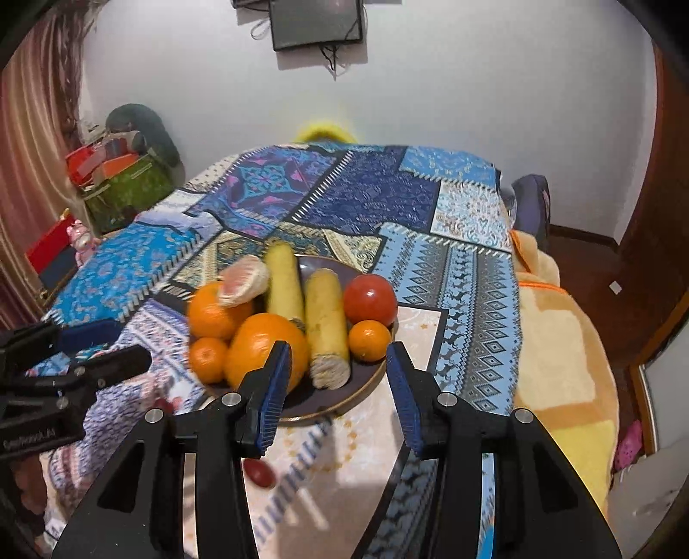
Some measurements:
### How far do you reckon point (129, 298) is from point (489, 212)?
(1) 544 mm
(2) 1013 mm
(1) 544 mm

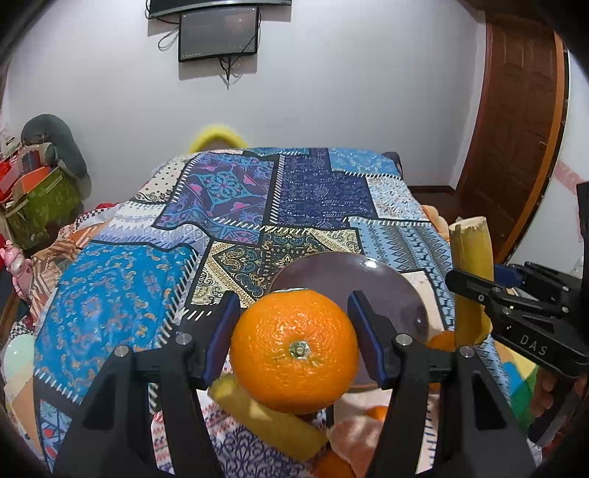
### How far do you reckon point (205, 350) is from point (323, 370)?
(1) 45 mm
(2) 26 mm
(1) 45 mm

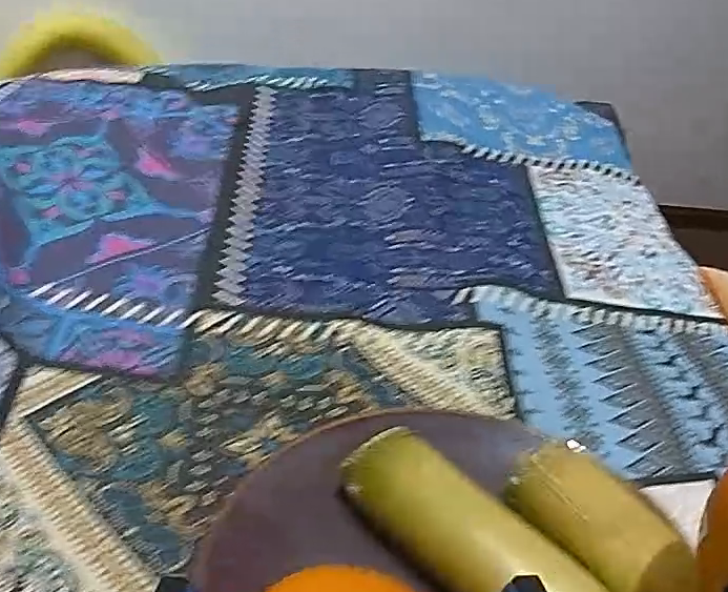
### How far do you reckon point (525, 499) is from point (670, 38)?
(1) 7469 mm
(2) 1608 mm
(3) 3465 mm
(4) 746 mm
(2) 1608 mm

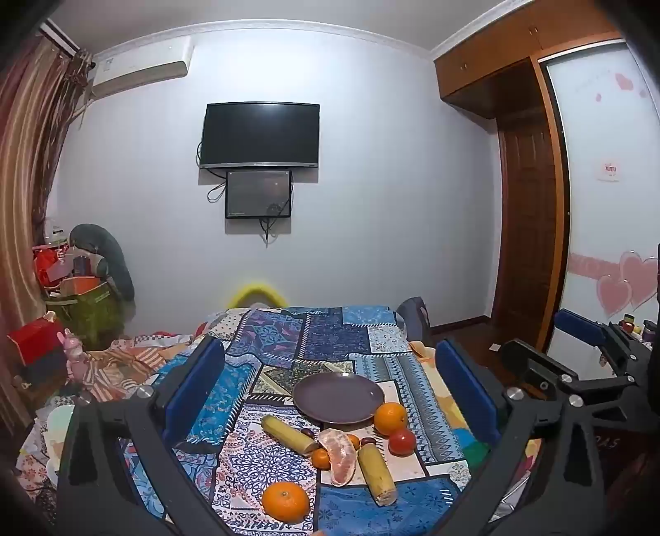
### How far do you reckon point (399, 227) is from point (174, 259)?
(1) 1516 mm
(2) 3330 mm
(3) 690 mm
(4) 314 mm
(1) 1516 mm

